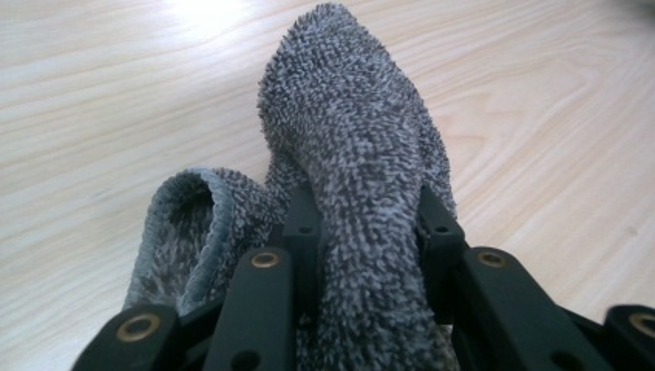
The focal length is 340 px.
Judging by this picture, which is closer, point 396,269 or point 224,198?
point 396,269

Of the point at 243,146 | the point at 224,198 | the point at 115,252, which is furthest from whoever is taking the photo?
the point at 243,146

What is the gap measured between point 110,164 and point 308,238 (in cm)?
11.1

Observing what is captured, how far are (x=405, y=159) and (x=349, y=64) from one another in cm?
3.1

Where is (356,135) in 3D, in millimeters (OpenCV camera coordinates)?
(7, -12, 82)

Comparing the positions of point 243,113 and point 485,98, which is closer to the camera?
point 243,113

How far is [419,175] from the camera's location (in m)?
0.09

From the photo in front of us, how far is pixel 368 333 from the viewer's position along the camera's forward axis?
64mm

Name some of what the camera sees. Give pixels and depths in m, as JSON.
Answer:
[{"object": "fuzzy grey sock", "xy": [348, 139], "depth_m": 0.082}]

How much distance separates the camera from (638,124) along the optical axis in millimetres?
228

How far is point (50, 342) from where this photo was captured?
110mm

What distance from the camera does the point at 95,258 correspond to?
124mm

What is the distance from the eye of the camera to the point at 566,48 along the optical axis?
24.9 cm

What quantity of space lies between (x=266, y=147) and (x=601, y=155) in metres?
0.20

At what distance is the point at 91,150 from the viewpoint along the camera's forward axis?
14.1 centimetres

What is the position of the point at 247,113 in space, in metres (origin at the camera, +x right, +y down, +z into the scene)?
(-0.039, -0.036, 0.165)

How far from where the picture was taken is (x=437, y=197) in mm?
88

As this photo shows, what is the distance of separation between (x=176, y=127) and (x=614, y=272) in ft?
0.75
